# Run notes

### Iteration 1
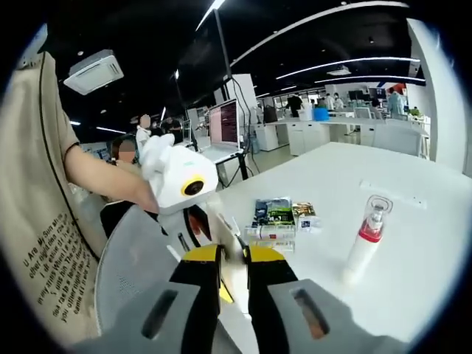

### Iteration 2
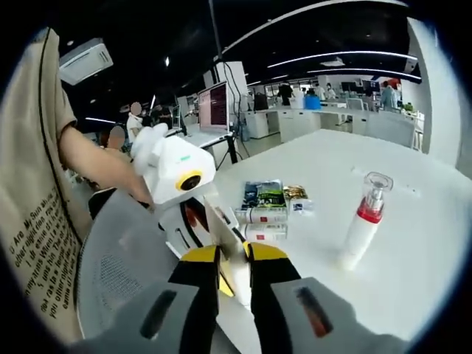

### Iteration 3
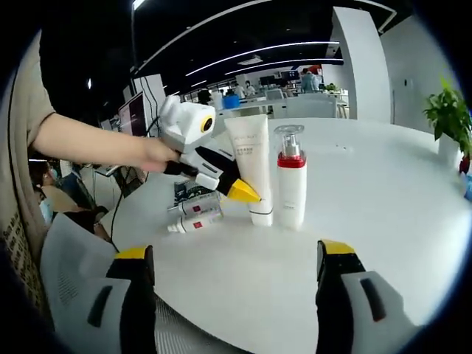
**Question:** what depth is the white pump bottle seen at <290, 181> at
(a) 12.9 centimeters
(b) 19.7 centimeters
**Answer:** (b)

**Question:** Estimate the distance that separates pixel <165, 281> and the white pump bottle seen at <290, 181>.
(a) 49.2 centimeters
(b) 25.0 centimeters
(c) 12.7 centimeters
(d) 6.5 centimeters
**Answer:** (b)

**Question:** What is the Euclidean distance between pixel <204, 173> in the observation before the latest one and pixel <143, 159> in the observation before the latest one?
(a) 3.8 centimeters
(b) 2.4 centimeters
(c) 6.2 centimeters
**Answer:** (c)

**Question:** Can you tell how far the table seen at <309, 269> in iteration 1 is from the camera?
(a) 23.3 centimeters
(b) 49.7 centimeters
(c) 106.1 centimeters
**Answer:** (a)

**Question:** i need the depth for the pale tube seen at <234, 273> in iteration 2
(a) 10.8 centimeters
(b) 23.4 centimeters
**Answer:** (a)

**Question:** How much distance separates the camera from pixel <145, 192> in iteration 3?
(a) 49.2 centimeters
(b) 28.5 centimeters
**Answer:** (a)

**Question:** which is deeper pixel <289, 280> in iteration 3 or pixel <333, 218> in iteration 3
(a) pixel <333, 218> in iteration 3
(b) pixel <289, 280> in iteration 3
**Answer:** (a)

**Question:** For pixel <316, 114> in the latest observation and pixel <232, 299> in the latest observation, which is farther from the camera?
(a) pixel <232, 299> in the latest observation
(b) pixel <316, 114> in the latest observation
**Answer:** (b)

